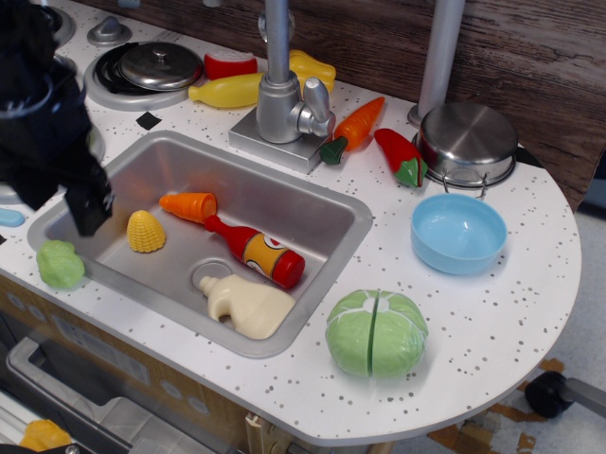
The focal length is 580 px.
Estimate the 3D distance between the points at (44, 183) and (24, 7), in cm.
16.0
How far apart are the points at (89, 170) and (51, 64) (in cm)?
6.5
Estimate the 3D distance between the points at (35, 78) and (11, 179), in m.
0.097
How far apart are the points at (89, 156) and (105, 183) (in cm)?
2.2
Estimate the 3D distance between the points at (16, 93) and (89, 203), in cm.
8.3
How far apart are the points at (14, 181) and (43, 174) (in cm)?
2.8
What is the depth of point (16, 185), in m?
0.401
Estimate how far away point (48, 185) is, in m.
0.430
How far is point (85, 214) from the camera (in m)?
0.377
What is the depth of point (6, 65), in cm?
30.6
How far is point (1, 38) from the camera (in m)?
0.309
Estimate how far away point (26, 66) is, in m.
0.314
